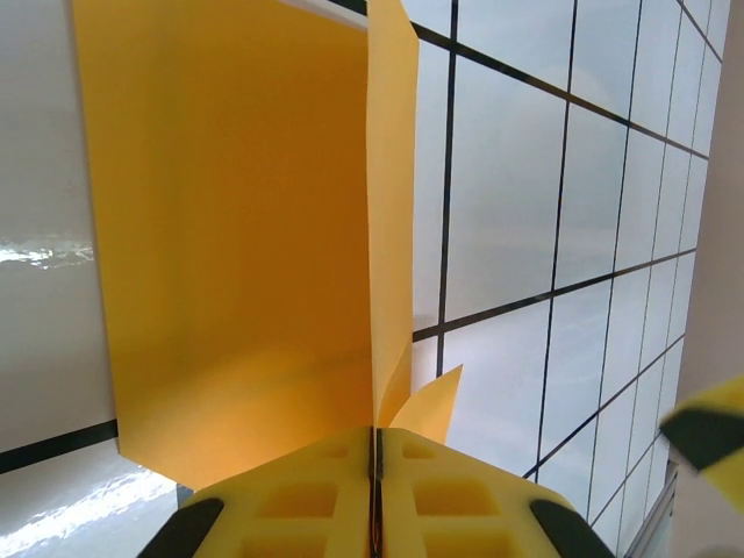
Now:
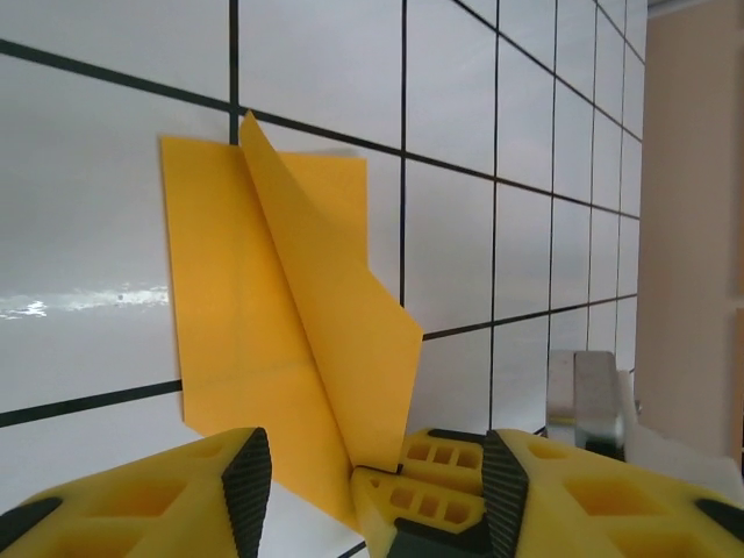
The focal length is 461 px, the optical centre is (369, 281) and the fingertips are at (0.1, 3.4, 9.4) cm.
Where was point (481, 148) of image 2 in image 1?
[556, 49]
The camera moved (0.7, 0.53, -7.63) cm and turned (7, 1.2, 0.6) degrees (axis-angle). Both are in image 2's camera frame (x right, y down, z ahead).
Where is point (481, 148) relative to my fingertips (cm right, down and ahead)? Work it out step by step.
Same point in image 1: (556, 49)
Lens distortion: small
Without the rotation = (556, 49) rotated by (-7, -1.2, -0.6) degrees = (534, 116)
Shift in x = 534 − 481 = 53 px
Pixels from centre = 534 − 369 = 165 px
Depth = (focal length × move right − pixels from centre × move ahead) ÷ shift = (461 × 0.7 − 165 × (-7.63)) ÷ 53 = (322.7 − (-1258.95)) ÷ 53 = 1581.65 ÷ 53 = 29.8 cm
Right of the camera = (x − centre x) × depth ÷ focal length = (481 − 369) × 29.8 ÷ 461 = 7.2 cm
Down from the camera = (y − centre y) × depth ÷ focal length = (148 − 281) × 29.8 ÷ 461 = -8.6 cm
Offset = (right, down, depth) − fingertips = (7.2, -8.6, 29.8) − (0.1, 3.4, 9.4) = (7.1, -12.0, 20.4) cm
Would closing now pinch that exact spot? no
